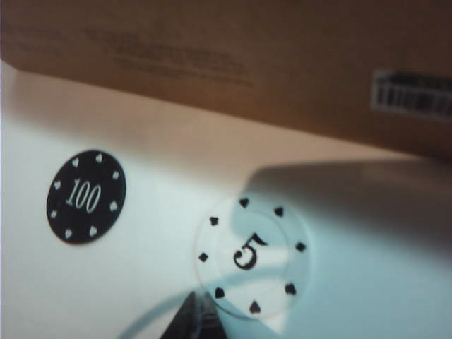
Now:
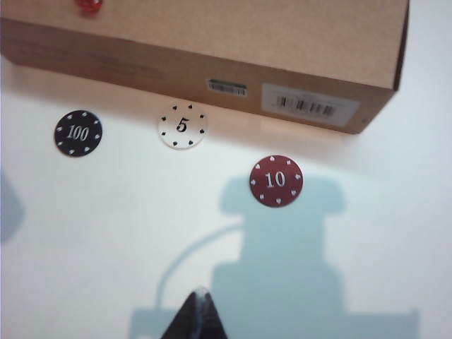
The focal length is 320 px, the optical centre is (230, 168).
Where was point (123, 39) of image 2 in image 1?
out of view
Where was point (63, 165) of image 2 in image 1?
[54, 257]
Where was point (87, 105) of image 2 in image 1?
[108, 140]
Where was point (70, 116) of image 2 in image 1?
[76, 162]
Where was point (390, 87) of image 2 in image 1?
out of view
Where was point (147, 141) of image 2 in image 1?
[208, 224]
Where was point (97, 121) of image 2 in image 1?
[118, 175]
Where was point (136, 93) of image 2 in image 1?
[192, 117]
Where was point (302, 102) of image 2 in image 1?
out of view
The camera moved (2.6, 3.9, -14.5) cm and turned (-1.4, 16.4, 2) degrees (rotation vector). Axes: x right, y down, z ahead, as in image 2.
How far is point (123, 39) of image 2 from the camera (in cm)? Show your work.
In image 1: out of view, so can't triangulate
Estimated depth ≈ 19.4 cm
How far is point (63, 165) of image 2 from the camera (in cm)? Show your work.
In image 1: (54, 257)
Lens distortion: small
Without the rotation = (54, 257) rotated by (1.4, -16.4, -2) degrees = (-86, 278)
Disparity in x = -86 − 63 = -149 px
Pixels from centre = -86 − 230 = -316 px
Depth = (focal length × move right − pixels from centre × move ahead) / disparity = (320 × 2.6 − (-316) × (-14.5)) / (-149) = (832 − 4582) / (-149) = -3750 / (-149) = 25.2 cm
